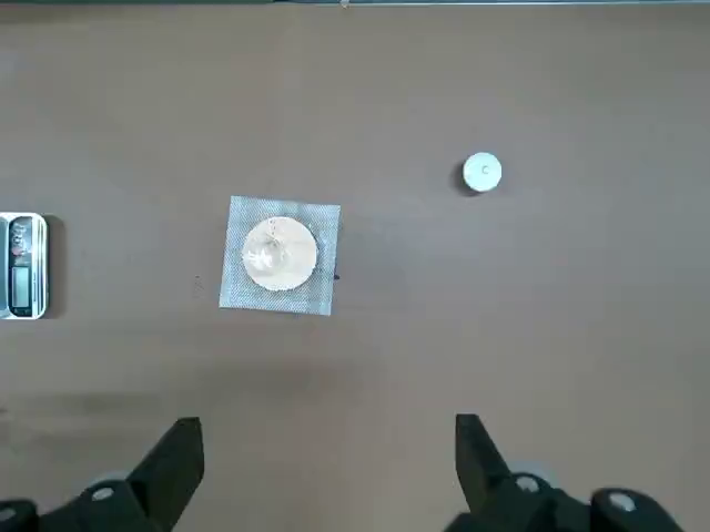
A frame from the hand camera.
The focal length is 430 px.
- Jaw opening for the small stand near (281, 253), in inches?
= 3.3
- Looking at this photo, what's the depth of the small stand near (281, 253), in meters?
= 0.480
